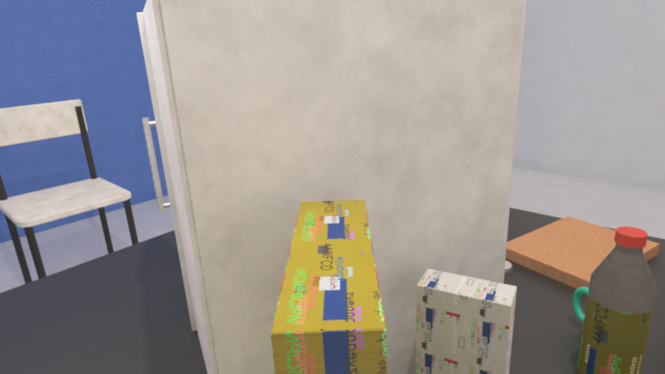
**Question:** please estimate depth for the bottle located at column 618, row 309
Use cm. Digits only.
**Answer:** 49.9

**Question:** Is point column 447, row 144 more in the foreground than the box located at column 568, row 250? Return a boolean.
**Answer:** true

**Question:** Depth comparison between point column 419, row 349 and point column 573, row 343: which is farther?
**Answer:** point column 573, row 343

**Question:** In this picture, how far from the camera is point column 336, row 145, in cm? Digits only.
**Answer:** 45.7

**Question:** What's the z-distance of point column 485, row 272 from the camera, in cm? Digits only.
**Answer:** 59.6

